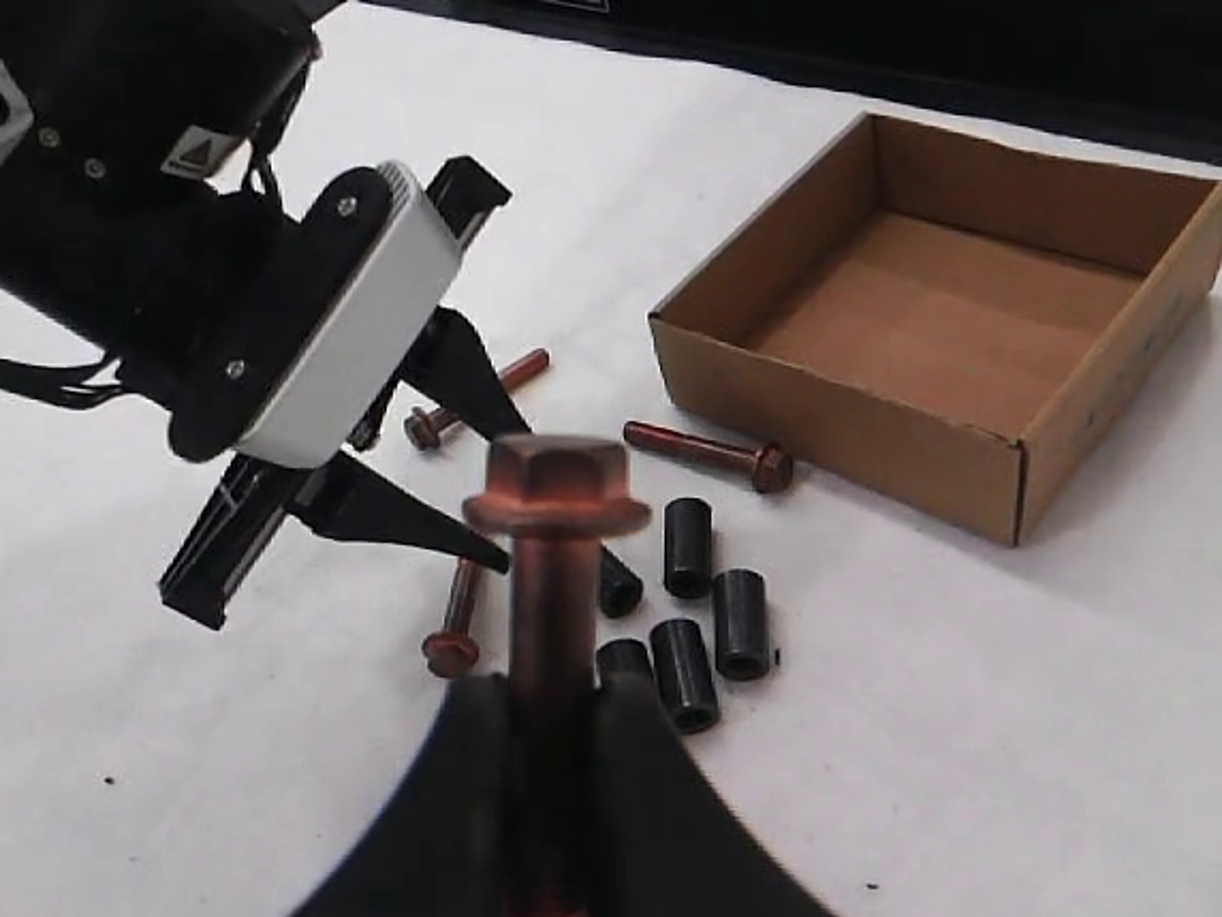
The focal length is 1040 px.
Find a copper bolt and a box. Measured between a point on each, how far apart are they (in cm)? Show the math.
Copper bolt: at (768, 464), depth: about 39.5 cm
Box: at (945, 311), depth: about 43.8 cm
Difference in the image plane: about 10.5 cm
Depth difference = 43.8 - 39.5 = 4.3 cm
Total distance = sqrt(difference in the image plane^2 + depth difference^2) = sqrt(10.5^2 + 4.3^2) = 11.3 cm
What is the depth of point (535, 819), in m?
0.103
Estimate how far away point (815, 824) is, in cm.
31.2
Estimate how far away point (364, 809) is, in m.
0.354
